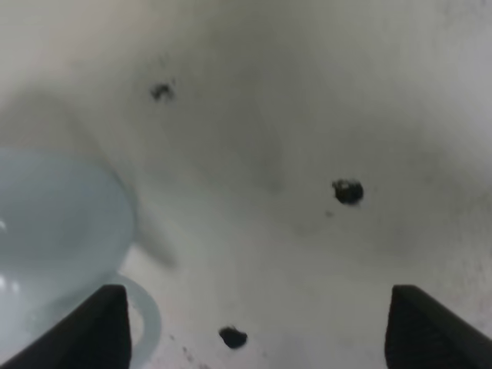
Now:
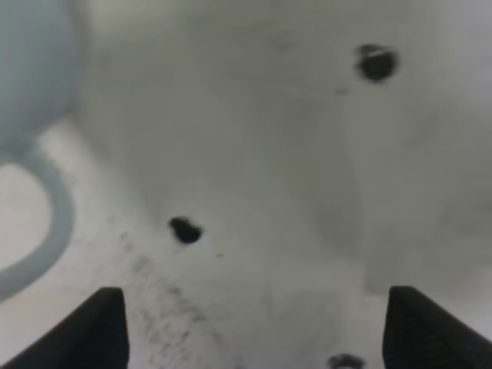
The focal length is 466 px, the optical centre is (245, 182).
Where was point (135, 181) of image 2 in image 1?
[188, 303]
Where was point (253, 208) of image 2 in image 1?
[282, 311]
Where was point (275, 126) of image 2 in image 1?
[287, 245]
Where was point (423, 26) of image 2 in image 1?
[375, 163]
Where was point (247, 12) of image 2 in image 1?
[251, 169]
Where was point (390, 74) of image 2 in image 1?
[361, 198]
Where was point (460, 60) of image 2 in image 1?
[406, 182]
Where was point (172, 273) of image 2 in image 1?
out of view
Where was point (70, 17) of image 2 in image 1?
[126, 188]
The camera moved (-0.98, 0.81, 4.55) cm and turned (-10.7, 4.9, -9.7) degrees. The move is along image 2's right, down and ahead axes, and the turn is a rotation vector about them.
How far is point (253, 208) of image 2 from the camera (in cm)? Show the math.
Same point in image 1: (282, 311)
Lens distortion: small
Without the rotation = (282, 311) rotated by (10.7, -4.9, 9.7) degrees = (227, 222)
Parallax in x = 227 - 253 = -26 px
Pixels from centre = 227 - 245 = -18 px
Depth = (focal length * move right - pixels from centre * move ahead) / parallax = (466 * (-0.98) - (-18) * 4.55) / (-26) = (-456.68 - (-81.9)) / (-26) = -374.78 / (-26) = 14.4 cm
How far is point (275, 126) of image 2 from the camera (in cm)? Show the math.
Same point in image 1: (287, 245)
Lens distortion: small
Without the rotation = (287, 245) rotated by (10.7, -4.9, 9.7) degrees = (243, 161)
Parallax in y = 161 - 126 = 35 px
Pixels from centre = 161 - 182 = -21 px
Depth = (focal length * move down - pixels from centre * move ahead) / parallax = (466 * 0.81 - (-21) * 4.55) / 35 = (377.46 - (-95.55)) / 35 = 473.01 / 35 = 13.5 cm
